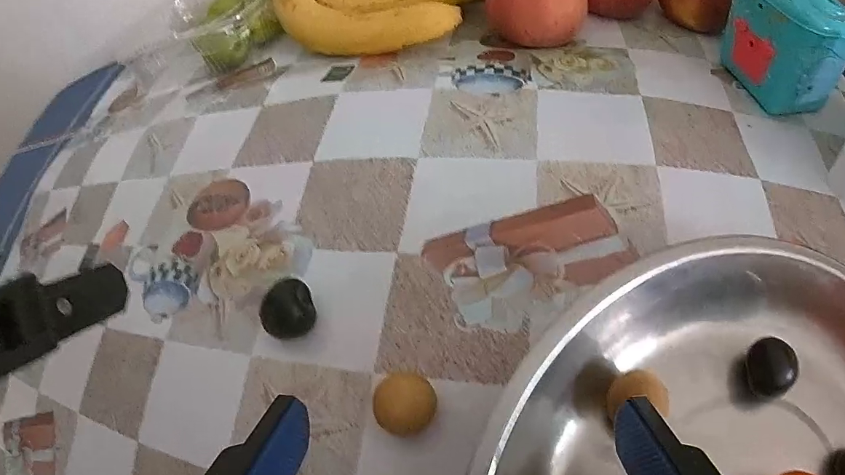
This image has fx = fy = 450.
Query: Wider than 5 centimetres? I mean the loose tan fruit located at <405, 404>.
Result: no
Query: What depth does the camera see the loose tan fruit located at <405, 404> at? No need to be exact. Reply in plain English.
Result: The distance between the camera and the loose tan fruit located at <405, 404> comes out to 16 centimetres.
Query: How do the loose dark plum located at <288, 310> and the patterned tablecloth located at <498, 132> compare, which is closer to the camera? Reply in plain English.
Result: Comparing the loose dark plum located at <288, 310> with the patterned tablecloth located at <498, 132>, the nearer to the camera is the loose dark plum.
